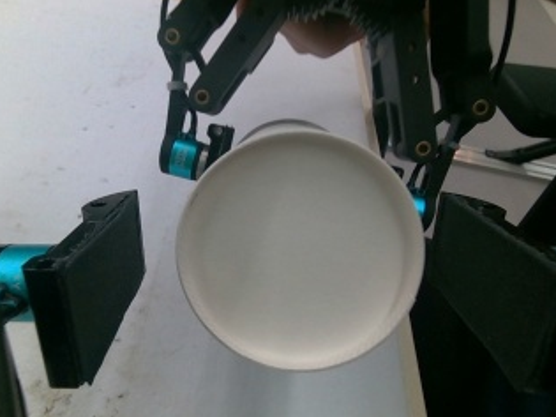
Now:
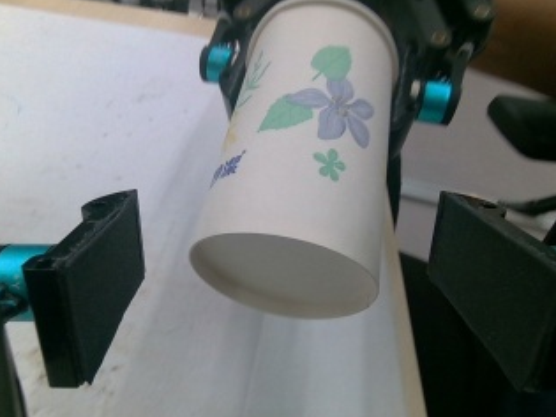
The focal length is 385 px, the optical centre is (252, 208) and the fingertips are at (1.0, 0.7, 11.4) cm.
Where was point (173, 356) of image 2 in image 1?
[179, 378]
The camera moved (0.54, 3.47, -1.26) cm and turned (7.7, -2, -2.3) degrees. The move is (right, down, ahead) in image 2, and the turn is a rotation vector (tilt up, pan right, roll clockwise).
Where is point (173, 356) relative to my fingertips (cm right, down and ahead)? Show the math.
Match in image 1: (179, 378)
Lens distortion: small
With the camera's turn undone = (179, 378) rotated by (-7.7, 2, 2.3) degrees = (180, 440)
Parallax in y = 440 − 356 = 84 px
Pixels from centre = 440 − 208 = 232 px
Depth = (focal length × move down − pixels from centre × move ahead) ÷ parallax = (385 × 3.47 − 232 × (-1.26)) ÷ 84 = (1335.95 − (-292.32)) ÷ 84 = 1628.27 ÷ 84 = 19.4 cm
Right of the camera = (x − centre x) × depth ÷ focal length = (173 − 252) × 19.4 ÷ 385 = -4.0 cm
Down from the camera = (y − centre y) × depth ÷ focal length = (356 − 208) × 19.4 ÷ 385 = 7.5 cm
Offset = (right, down, depth) − fingertips = (-4.0, 7.5, 19.4) − (1.0, 0.7, 11.4) = (-5.0, 6.8, 8.0) cm
Is that point where the fingertips would close? no
